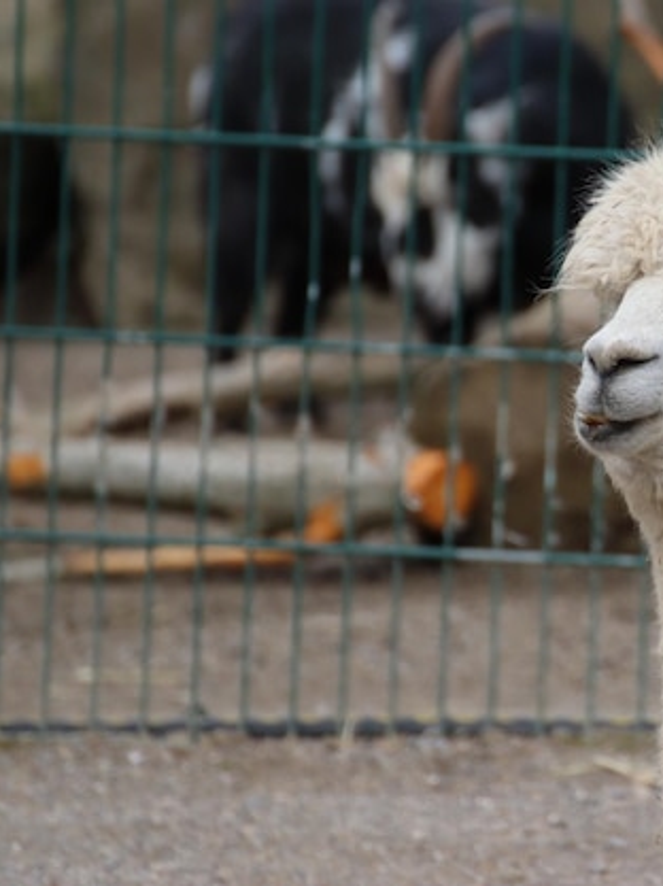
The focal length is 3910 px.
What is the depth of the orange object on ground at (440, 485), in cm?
1517.8
